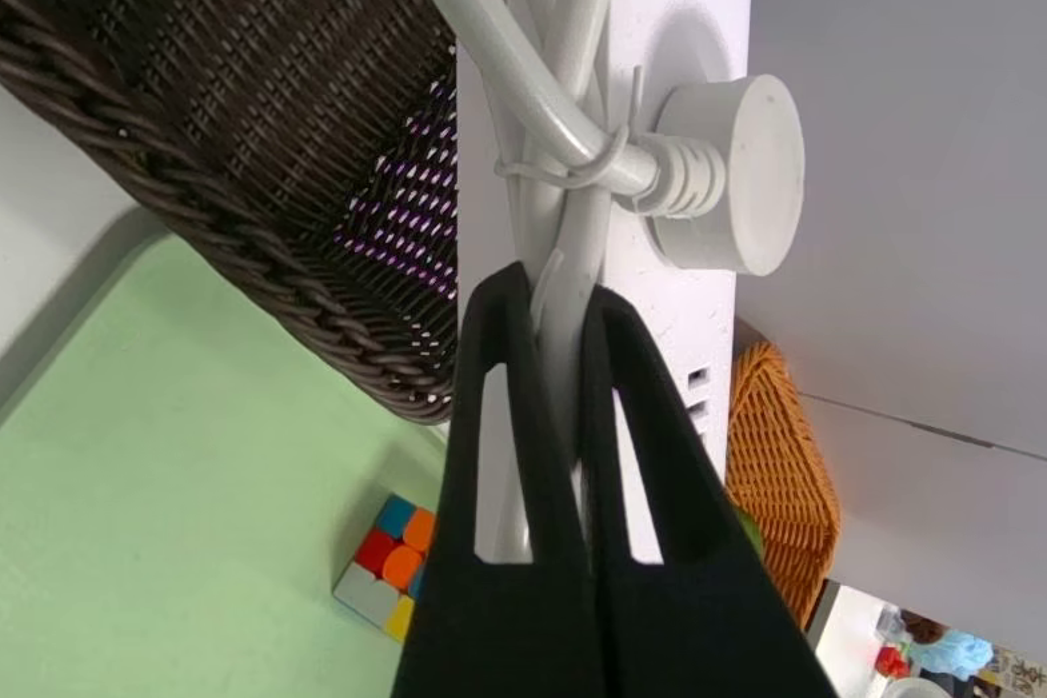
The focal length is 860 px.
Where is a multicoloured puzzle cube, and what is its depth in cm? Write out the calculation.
Pixel: (379, 587)
Edge pixels: (365, 619), (427, 511)
Size in the image = √((427 − 365)² + (619 − 511)²) = 125 px
Actual size ≈ 5.5 cm
Distance = focal length × actual size ÷ size in the image = 860 × 5.5 ÷ 125 = 37.8 cm
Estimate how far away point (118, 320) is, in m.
0.30
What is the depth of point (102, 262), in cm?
29.7
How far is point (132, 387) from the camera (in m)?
0.31
